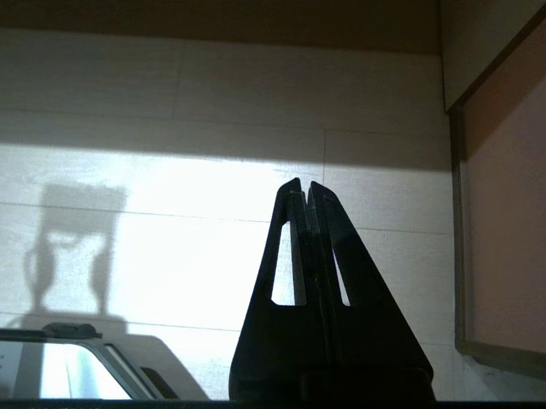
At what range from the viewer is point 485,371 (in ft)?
2.05

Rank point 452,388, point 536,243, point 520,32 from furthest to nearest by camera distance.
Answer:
1. point 452,388
2. point 520,32
3. point 536,243

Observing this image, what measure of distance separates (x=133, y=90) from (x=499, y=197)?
0.71 metres

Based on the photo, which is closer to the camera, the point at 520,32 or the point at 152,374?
the point at 520,32

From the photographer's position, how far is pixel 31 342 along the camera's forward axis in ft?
1.33

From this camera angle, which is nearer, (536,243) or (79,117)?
(536,243)

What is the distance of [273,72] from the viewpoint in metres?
0.77

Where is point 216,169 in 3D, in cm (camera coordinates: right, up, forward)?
(-10.9, 6.8, 71.9)

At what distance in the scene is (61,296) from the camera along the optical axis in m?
0.66

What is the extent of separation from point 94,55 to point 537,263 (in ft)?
2.89

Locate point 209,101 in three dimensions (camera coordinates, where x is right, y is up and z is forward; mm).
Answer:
(-130, 210, 755)

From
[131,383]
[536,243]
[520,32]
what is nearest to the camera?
[131,383]

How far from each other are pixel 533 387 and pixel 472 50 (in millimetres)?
580

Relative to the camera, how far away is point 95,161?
0.72 metres

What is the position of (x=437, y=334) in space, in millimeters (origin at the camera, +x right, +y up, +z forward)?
(289, -229, 638)

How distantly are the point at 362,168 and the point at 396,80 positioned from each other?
21.1 centimetres

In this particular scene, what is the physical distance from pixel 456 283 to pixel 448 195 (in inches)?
6.55

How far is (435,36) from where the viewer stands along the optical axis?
79.2 centimetres

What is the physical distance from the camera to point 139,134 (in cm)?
73.7

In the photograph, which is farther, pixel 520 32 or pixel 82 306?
pixel 82 306

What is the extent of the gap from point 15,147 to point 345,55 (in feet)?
2.28

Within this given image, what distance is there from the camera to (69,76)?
0.77 meters

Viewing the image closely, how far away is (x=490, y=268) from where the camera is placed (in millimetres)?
576
